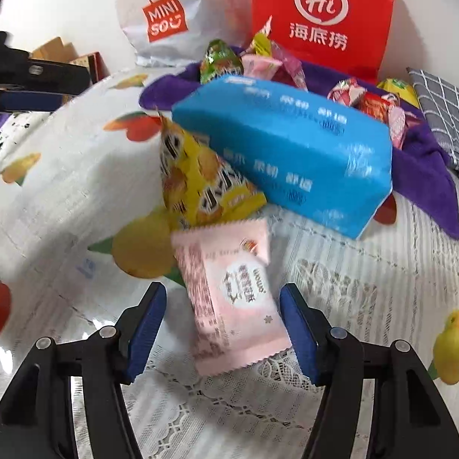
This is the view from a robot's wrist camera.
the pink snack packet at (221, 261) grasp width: 3.9 centimeters.
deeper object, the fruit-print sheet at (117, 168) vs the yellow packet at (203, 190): The fruit-print sheet.
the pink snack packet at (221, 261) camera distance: 12.0 centimeters.
